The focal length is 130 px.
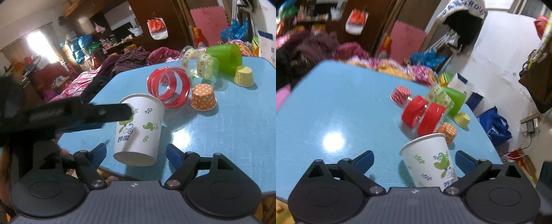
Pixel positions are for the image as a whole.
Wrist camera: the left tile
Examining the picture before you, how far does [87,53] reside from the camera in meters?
2.71

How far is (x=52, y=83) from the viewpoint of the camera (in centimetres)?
244.8

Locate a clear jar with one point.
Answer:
[200,66]

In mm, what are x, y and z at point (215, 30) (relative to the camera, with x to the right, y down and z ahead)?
(1523, -1636, 1712)

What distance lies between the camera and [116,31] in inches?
104.37

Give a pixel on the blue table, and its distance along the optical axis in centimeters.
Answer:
[232, 130], 14.2 centimeters

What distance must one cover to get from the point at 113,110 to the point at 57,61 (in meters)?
3.65

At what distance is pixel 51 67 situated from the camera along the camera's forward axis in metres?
2.41

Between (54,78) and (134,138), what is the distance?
3.19 m

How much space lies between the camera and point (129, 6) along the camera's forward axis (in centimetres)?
193.2

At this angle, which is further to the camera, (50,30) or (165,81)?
(50,30)

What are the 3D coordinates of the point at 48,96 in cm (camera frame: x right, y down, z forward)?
(-189.2, -42.4, 228.3)

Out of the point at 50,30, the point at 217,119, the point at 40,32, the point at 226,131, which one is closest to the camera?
the point at 226,131

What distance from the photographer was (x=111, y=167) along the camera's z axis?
183mm

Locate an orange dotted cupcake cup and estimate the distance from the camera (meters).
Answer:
[203,100], 0.183 meters

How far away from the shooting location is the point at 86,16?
7.588ft

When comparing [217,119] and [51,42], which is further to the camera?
[51,42]

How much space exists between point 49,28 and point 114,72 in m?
3.41

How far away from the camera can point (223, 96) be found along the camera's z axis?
196 mm

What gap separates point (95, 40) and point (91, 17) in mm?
658
